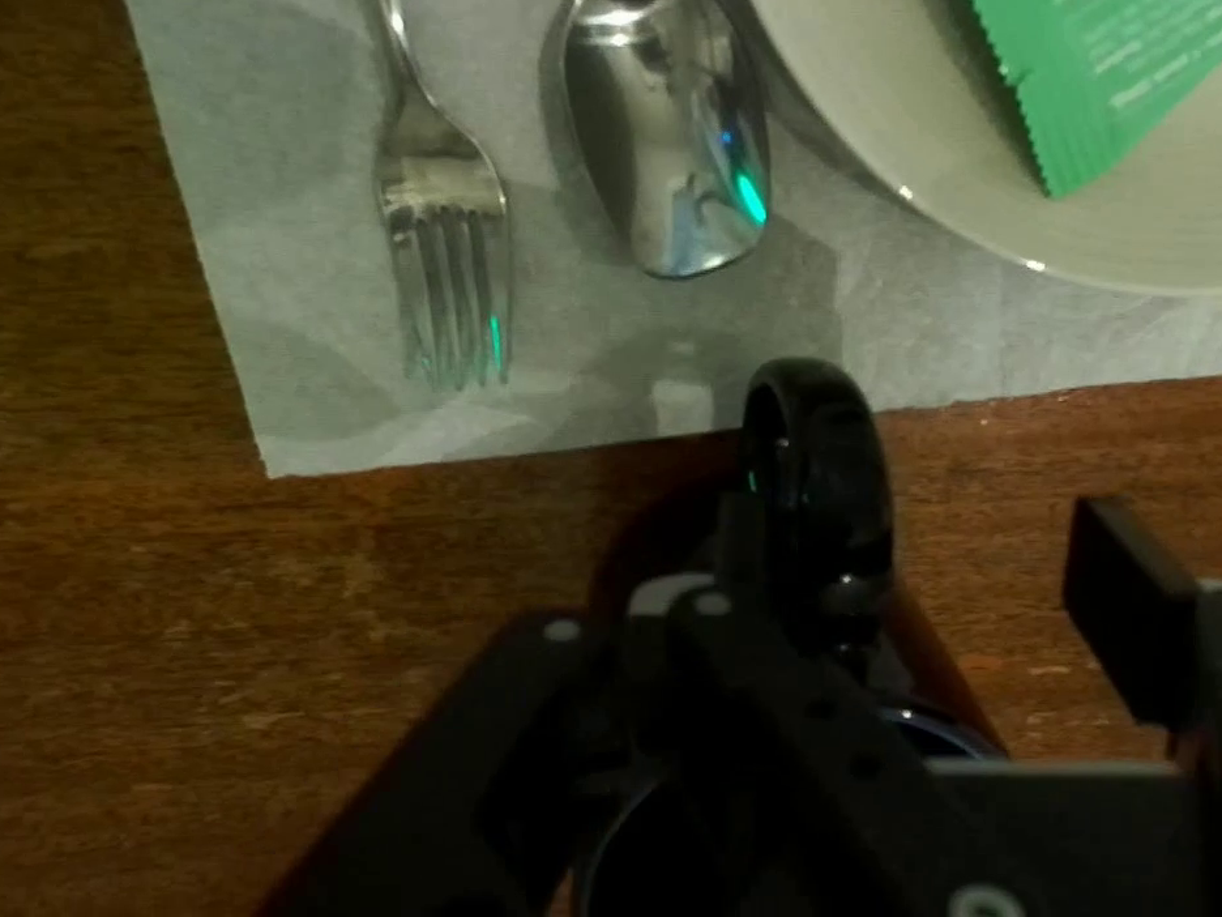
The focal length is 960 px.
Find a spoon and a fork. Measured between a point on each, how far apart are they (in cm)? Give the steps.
Spoon: pixel (657, 65), depth ≈ 18.0 cm
Fork: pixel (436, 174), depth ≈ 19.6 cm
Gap in the image plane ≈ 4.9 cm
Depth gap = 19.6 − 18.0 = 1.6 cm
Total distance = √(gap in the image plane² + depth gap²) = √(4.9² + 1.6²) = 5.2 cm
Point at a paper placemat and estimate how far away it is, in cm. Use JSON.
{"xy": [866, 291], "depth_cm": 22.2}
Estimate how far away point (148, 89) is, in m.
0.190
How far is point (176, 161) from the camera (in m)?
0.194
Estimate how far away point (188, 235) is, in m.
0.201
